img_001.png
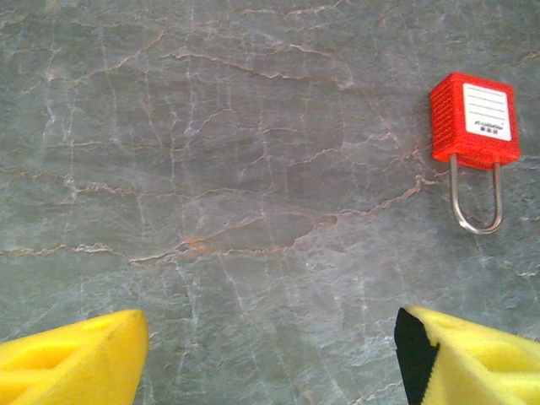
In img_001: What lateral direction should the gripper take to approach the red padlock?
right
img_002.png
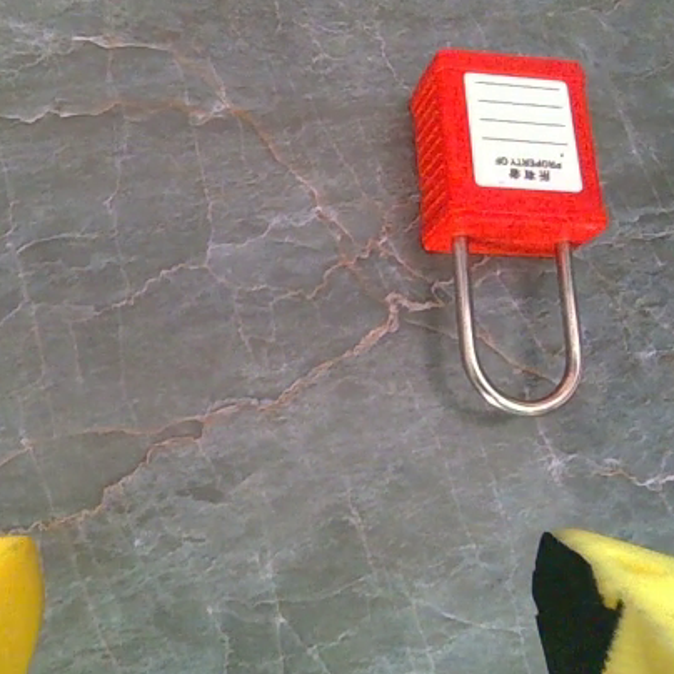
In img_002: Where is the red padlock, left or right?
right
